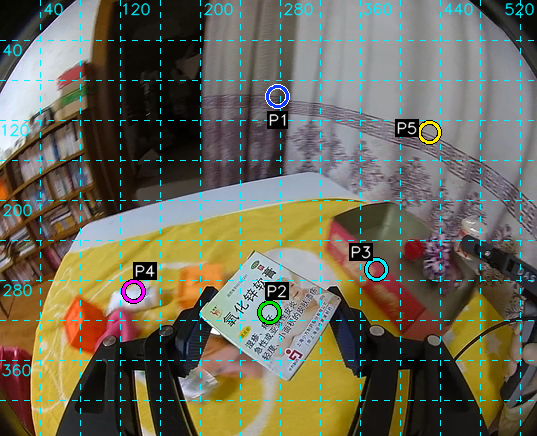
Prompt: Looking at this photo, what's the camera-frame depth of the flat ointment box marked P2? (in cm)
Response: 8.4 cm

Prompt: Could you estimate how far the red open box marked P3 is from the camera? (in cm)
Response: 23.7 cm

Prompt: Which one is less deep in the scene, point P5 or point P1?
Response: point P5

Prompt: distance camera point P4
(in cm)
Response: 24.1 cm

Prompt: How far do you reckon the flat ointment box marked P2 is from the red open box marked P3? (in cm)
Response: 20.4 cm

